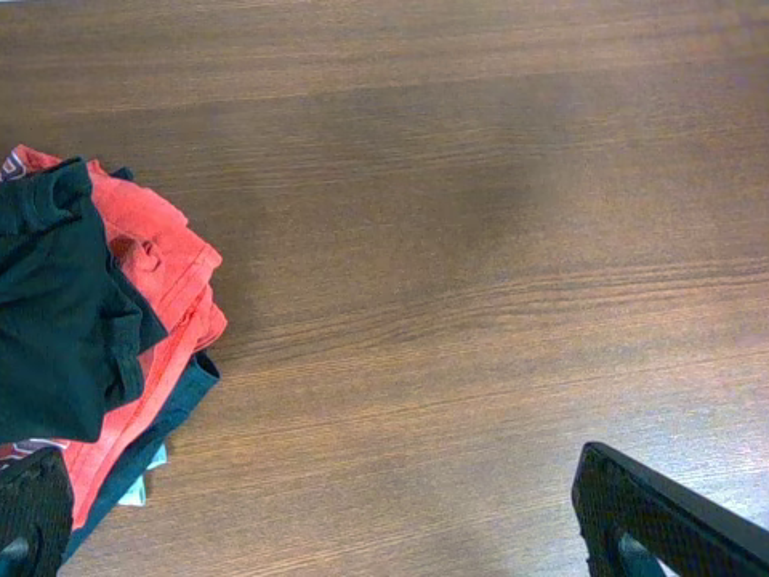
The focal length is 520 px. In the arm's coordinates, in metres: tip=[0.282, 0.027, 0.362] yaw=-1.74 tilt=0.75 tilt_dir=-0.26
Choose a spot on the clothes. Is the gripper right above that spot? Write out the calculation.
Clothes: pixel (2, 321)
Going straight down, the gripper lands at: (289, 451)
Error right in the picture: about -0.179 m
Error up in the picture: about 0.076 m
Picture right, in the arm's axes = (cos(yaw), sin(yaw)) = (cos(-1.74), sin(-1.74)) = (-0.168, -0.986)
Picture up, in the arm's axes = (-sin(yaw), cos(yaw)) = (0.986, -0.168)
Move = error right * picture right + error up * picture up = -0.179 * (-0.168, -0.986) + 0.076 * (0.986, -0.168) = (0.105, 0.164) m
New position = tip + move = (0.282, 0.027) + (0.105, 0.164) = (0.387, 0.191) m
Length of the move = sqrt(0.105^2 + 0.164^2) = 0.195 m
Lined up (within 0.02 m)? 0.195 >= 0.02, so no
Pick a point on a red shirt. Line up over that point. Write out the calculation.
Red shirt: pixel (159, 263)
Going straight down, the gripper lands at: (289, 451)
Error right in the picture: about -0.098 m
Error up in the picture: about 0.128 m
Picture right, in the arm's axes = (cos(yaw), sin(yaw)) = (cos(-1.74), sin(-1.74)) = (-0.168, -0.986)
Picture up, in the arm's axes = (-sin(yaw), cos(yaw)) = (0.986, -0.168)
Move = error right * picture right + error up * picture up = -0.098 * (-0.168, -0.986) + 0.128 * (0.986, -0.168) = (0.143, 0.075) m
New position = tip + move = (0.282, 0.027) + (0.143, 0.075) = (0.425, 0.102) m
Length of the move = sqrt(0.143^2 + 0.075^2) = 0.161 m
Lined up before moving (within 0.02 m)? 0.161 >= 0.02, so no
